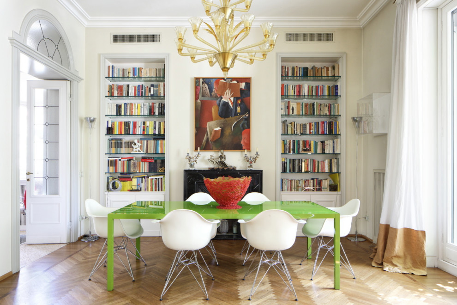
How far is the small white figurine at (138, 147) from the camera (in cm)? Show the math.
Edges: (136, 139), (136, 153)
True size ≈ 24.3 cm
Size in pixels = 153 - 139 = 14 px
Focal length ≈ 300 px
Distance from the camera = focal length × true size / size in pixels = 300 × 24.3 / 14 = 520.7 cm
